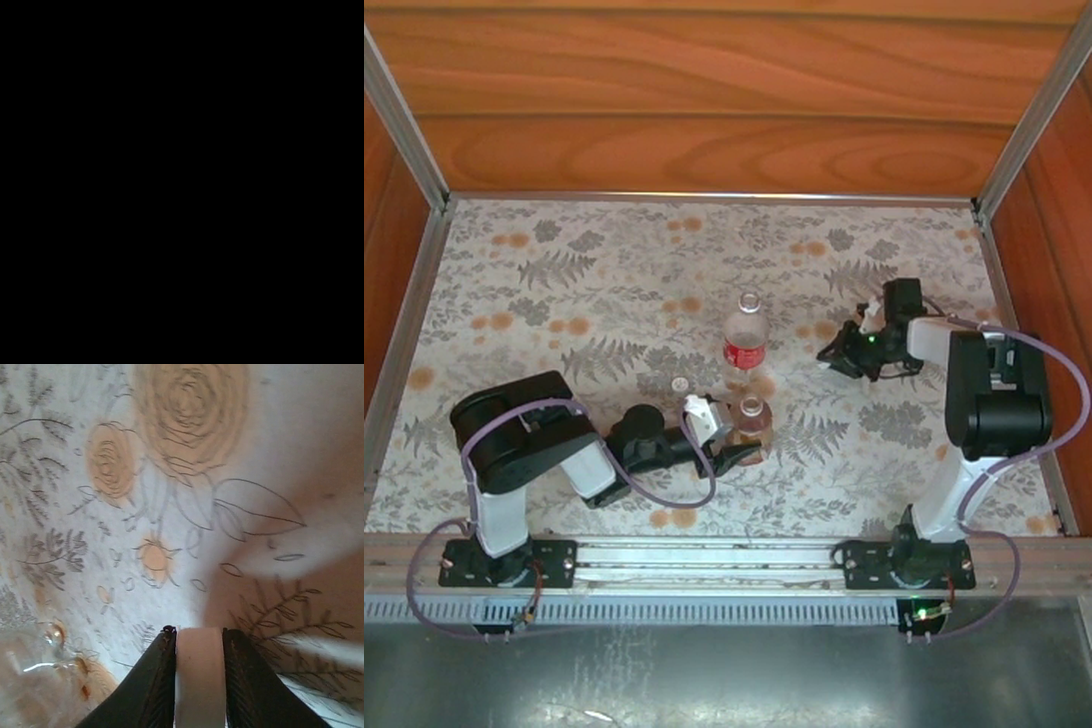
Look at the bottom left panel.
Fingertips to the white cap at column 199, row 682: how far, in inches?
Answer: 0.7 inches
